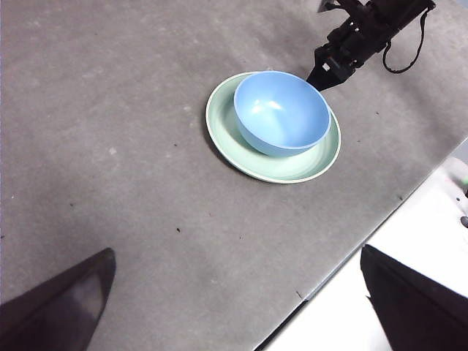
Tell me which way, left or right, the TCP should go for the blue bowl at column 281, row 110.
right
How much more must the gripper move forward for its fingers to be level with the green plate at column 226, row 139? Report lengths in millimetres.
350 millimetres
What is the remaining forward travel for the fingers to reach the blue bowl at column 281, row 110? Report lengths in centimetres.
41.6 centimetres
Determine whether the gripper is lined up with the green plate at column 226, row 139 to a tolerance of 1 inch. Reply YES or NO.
NO
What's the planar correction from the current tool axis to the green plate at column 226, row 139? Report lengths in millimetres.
left by 20 millimetres / down by 44 millimetres
